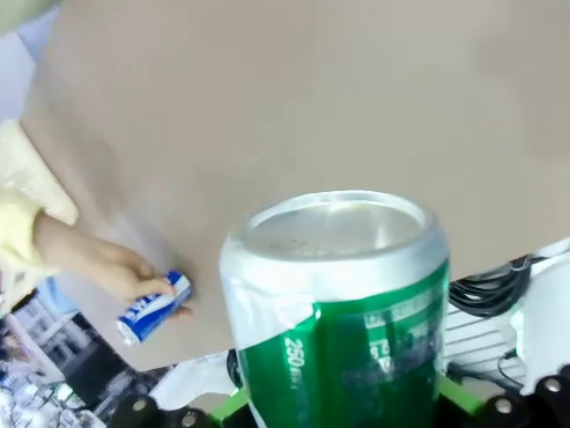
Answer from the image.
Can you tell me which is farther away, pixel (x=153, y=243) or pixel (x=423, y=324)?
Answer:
pixel (x=153, y=243)
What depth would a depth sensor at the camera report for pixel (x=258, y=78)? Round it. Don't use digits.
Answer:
seventeen inches
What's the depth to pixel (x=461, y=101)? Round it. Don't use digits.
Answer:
thirteen inches
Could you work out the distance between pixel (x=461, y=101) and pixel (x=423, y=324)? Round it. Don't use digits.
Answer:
twelve inches
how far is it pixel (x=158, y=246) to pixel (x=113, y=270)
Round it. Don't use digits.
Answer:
four inches
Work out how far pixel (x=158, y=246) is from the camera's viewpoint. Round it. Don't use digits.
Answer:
twenty-six inches
